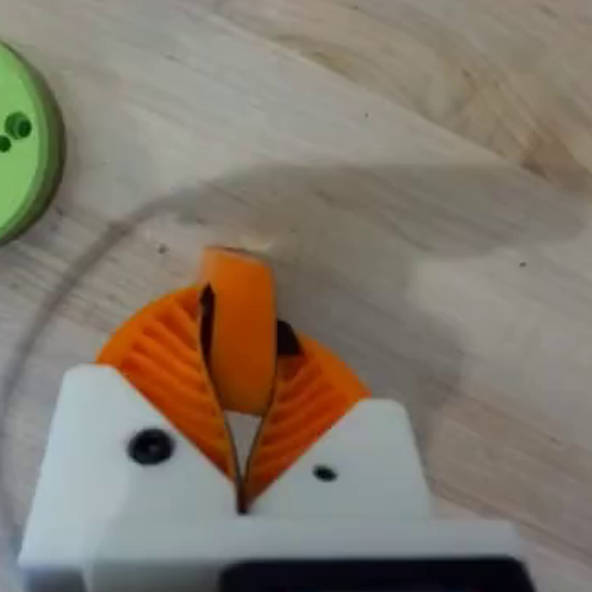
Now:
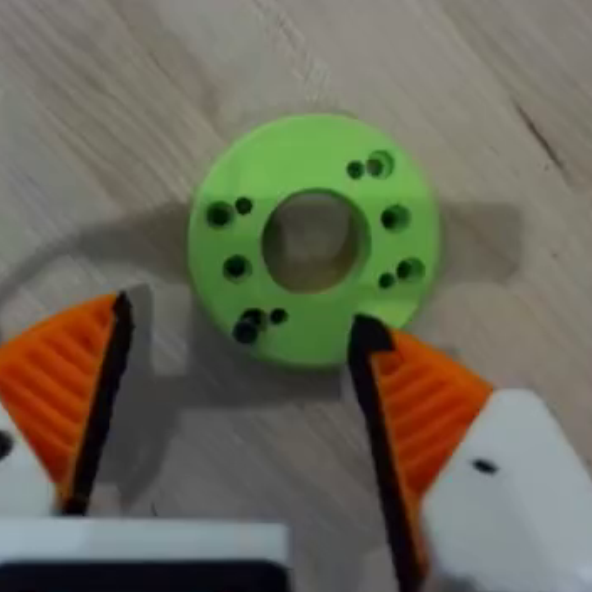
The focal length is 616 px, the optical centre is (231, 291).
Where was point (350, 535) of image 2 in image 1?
hidden
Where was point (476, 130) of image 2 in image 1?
out of view
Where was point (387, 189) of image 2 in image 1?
out of view
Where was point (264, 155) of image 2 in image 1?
out of view
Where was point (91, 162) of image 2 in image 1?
out of view
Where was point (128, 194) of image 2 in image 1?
out of view
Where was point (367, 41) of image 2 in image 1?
out of view
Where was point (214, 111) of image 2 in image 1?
out of view
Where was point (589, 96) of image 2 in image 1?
out of view
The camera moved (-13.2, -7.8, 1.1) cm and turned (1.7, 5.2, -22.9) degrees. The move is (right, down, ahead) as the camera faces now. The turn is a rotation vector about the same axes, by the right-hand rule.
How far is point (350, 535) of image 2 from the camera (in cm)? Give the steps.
Same point in image 1: hidden, so can't triangulate
Depth: about 24.1 cm
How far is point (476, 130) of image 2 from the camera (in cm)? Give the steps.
Same point in image 1: out of view, so can't triangulate
Depth: about 22.8 cm
